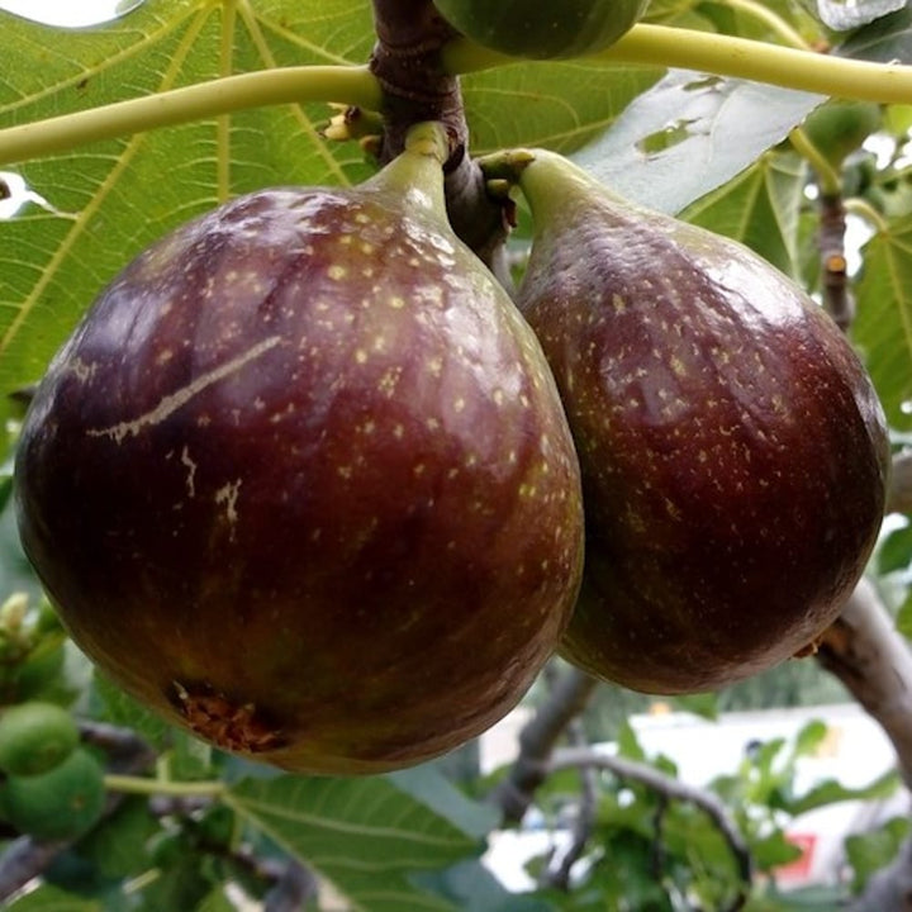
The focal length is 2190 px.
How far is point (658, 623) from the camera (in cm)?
23.1
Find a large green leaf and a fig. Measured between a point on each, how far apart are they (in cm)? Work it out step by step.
Large green leaf: pixel (692, 136), depth ≈ 27.2 cm
Fig: pixel (309, 479), depth ≈ 20.9 cm
Gap in the image plane ≈ 6.0 cm
Depth gap = 27.2 - 20.9 = 6.3 cm
Total distance = sqrt(gap in the image plane^2 + depth gap^2) = sqrt(6.0^2 + 6.3^2) = 8.7 cm
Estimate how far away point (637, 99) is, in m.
0.287
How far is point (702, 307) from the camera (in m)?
0.232
